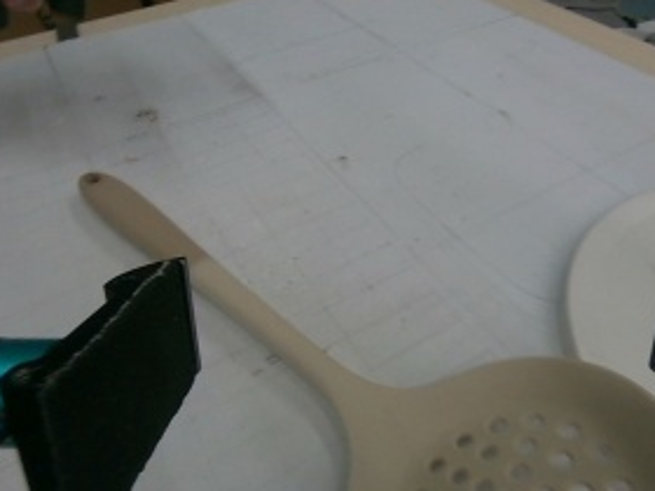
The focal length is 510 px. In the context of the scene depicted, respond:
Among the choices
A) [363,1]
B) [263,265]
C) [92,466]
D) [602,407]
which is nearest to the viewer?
[92,466]

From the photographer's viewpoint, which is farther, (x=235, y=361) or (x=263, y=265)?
(x=263, y=265)

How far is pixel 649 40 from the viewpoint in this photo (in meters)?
1.61

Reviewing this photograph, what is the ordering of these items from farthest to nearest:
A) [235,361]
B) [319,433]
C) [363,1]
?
1. [363,1]
2. [235,361]
3. [319,433]

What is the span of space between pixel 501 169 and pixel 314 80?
0.17 m

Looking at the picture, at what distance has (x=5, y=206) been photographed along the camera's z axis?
31.9 centimetres

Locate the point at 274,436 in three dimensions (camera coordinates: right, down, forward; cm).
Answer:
(-2.0, 7.4, 19.7)

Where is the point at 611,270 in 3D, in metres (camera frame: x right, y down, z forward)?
(0.129, 0.011, 0.221)

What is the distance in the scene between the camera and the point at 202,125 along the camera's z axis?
36.8cm

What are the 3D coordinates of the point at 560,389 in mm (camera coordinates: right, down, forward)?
(82, 51, 172)

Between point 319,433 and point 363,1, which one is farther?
point 363,1

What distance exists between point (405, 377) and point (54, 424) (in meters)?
0.17

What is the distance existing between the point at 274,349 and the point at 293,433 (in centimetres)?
4.1

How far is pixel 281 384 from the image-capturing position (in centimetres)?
21.2

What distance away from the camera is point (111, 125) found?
37.7 cm

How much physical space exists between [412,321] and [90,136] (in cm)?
26.9

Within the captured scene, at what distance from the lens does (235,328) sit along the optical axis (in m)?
0.24

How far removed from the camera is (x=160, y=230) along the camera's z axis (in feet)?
0.91

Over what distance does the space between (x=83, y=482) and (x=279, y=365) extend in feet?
0.52

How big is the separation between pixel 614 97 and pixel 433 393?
278 mm

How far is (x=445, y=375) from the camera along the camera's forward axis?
0.678ft

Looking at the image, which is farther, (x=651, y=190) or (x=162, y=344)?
(x=651, y=190)

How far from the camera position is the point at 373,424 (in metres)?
0.19
